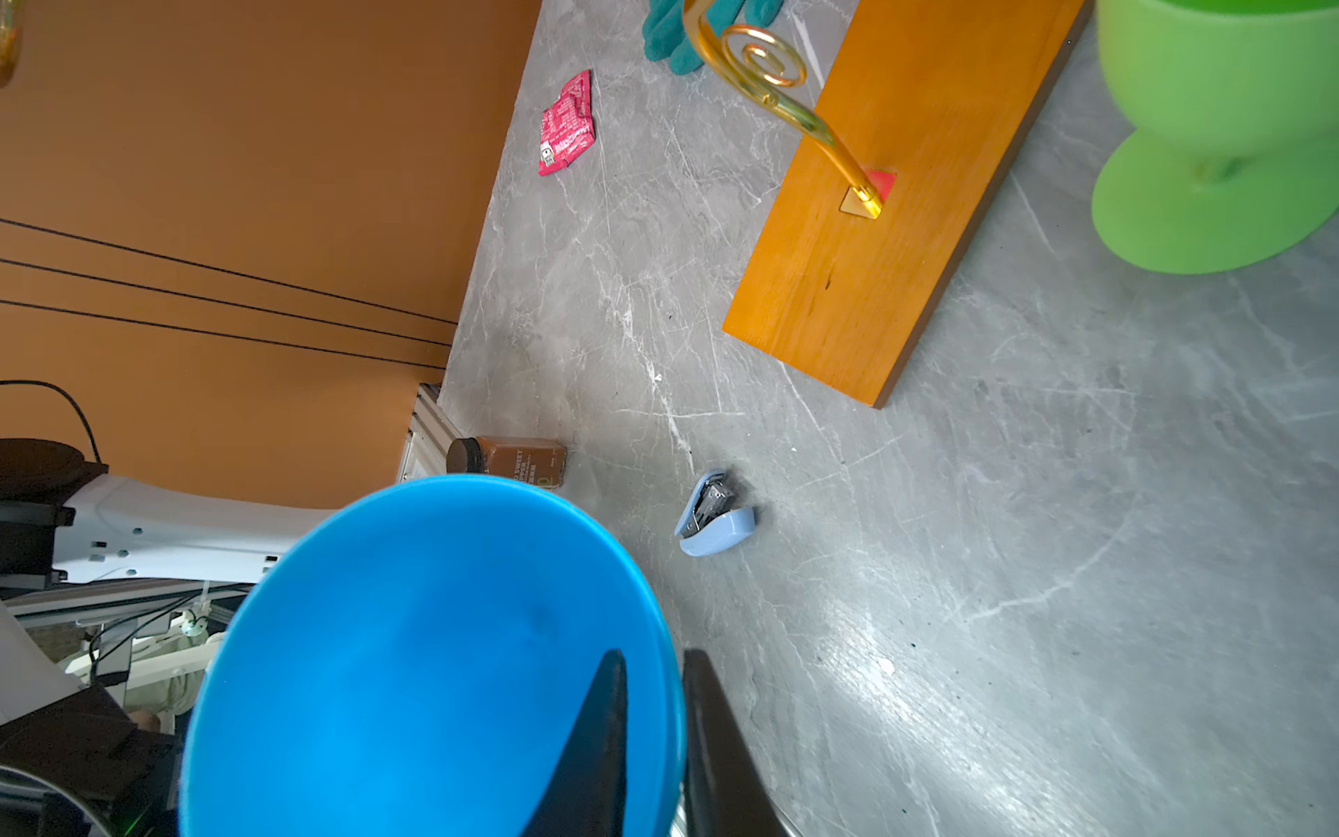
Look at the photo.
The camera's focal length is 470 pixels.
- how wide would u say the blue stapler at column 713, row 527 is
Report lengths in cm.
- 4.9 cm
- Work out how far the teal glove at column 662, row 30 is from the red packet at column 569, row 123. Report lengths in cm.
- 14.7 cm
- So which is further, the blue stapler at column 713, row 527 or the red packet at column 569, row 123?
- the red packet
